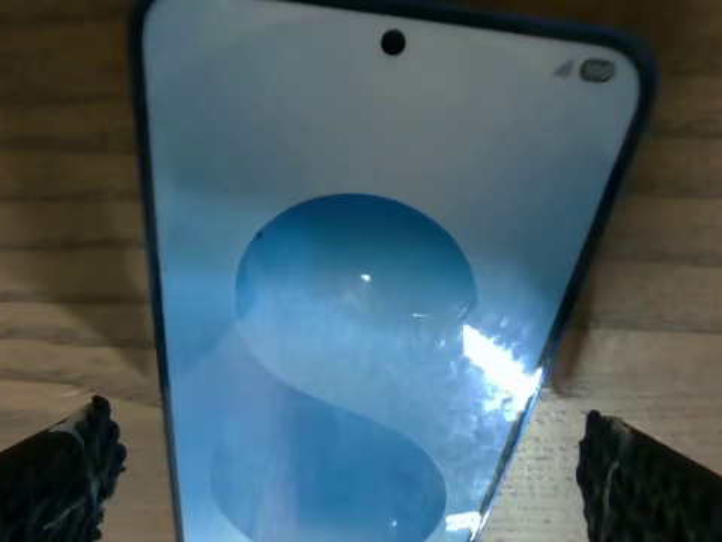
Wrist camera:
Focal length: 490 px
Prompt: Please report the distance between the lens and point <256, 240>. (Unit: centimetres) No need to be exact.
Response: 8 cm

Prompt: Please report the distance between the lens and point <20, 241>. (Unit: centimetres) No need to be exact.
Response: 9 cm

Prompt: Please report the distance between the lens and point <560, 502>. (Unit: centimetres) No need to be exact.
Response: 7 cm

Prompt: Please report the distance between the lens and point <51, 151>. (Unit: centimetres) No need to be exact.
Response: 9 cm

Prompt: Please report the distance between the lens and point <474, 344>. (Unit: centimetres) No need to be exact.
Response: 9 cm

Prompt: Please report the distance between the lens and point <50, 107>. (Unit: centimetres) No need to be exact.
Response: 8 cm

